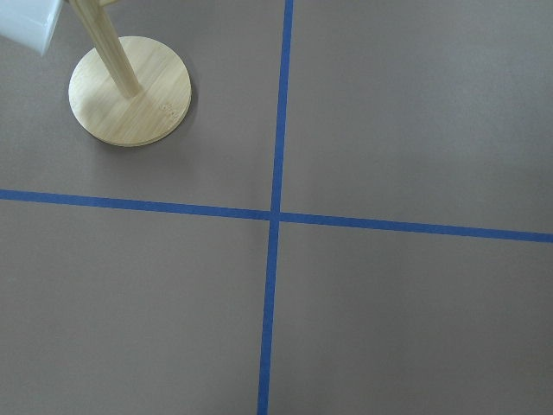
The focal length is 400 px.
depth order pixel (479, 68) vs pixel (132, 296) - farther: pixel (479, 68)
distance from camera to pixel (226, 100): 17.8 inches
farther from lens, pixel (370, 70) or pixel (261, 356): pixel (370, 70)
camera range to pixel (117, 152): 16.9 inches
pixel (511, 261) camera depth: 17.1 inches
